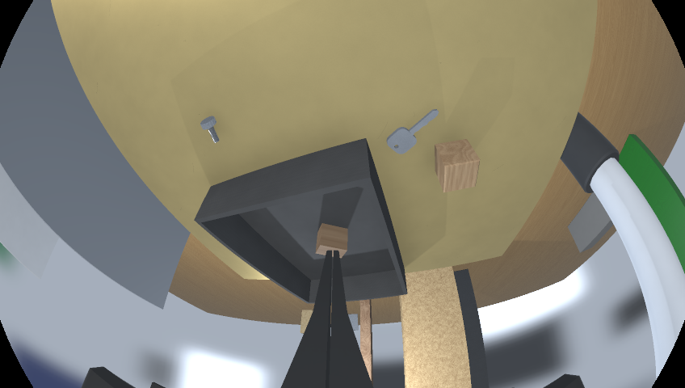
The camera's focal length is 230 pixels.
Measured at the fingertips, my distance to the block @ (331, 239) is 157 millimeters.
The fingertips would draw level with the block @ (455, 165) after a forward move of 74 millimeters.
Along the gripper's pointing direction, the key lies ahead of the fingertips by 100 millimeters.
